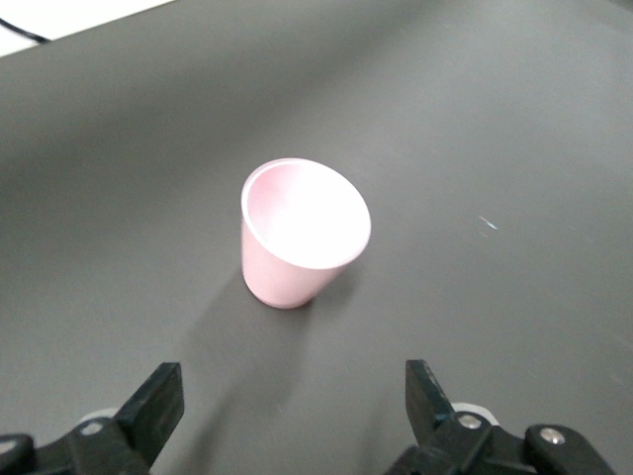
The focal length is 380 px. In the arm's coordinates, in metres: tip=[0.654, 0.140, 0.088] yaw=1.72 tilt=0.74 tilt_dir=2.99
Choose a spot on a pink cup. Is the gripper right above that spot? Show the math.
Pink cup: at (307, 223)
Going straight down, the gripper lands at: (267, 421)
Offset right in the picture ≈ 0.013 m
Offset up in the picture ≈ 0.122 m
Picture right, in the arm's axes = (cos(yaw), sin(yaw)) = (cos(1.72), sin(1.72)) = (-0.149, 0.989)
Picture up, in the arm's axes = (-sin(yaw), cos(yaw)) = (-0.989, -0.149)
Move = offset right · picture right + offset up · picture up = 0.013 · (-0.149, 0.989) + 0.122 · (-0.989, -0.149) = (-0.123, -0.005) m
Goal = tip + move = (0.654, 0.140) + (-0.123, -0.005) = (0.531, 0.135) m
Length of the move = √((-0.123)² + (-0.005)²) = 0.123 m
Lined up (within 0.02 m)? 0.123 ≥ 0.02, so no
